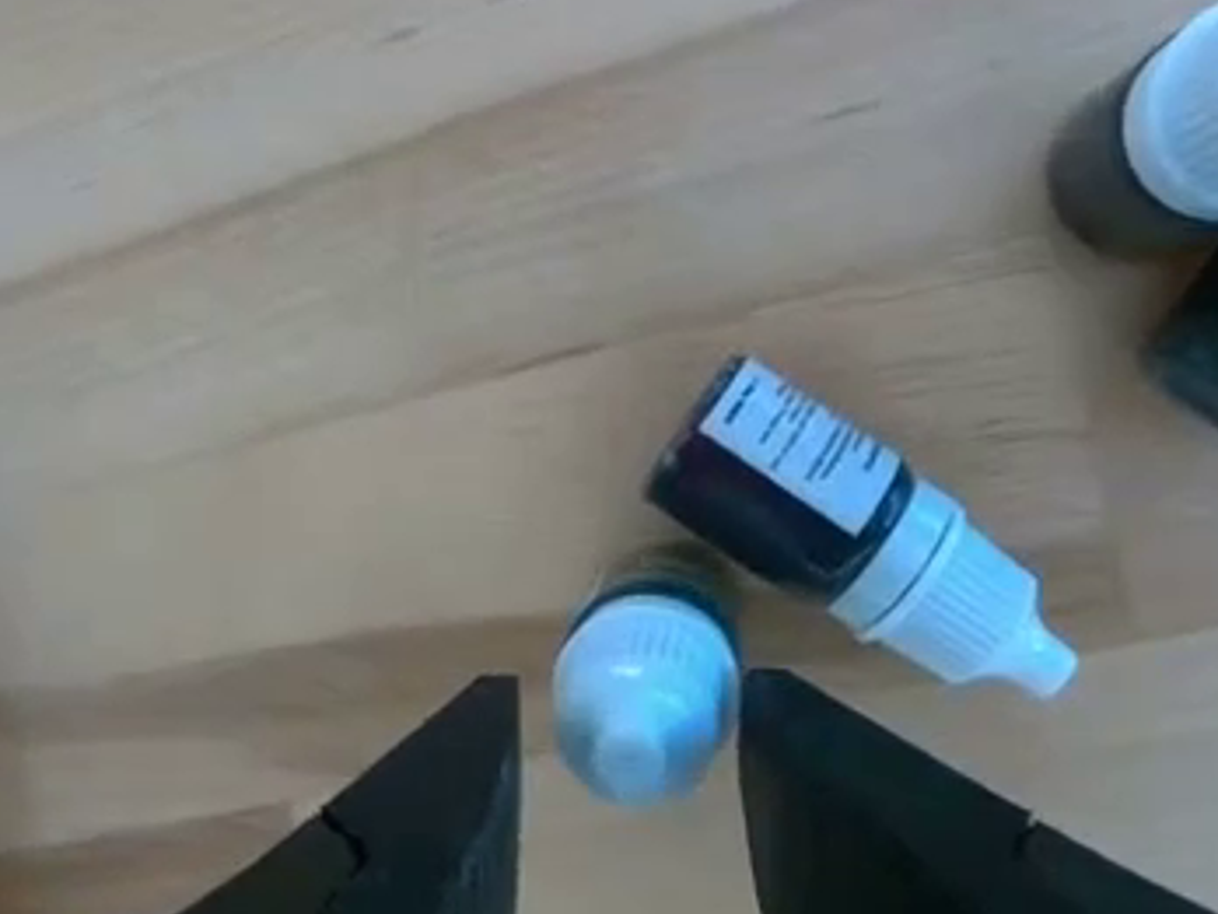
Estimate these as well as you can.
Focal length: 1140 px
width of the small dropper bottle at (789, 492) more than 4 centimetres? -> no
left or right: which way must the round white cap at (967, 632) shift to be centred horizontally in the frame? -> left
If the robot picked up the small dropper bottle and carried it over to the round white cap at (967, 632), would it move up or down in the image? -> down
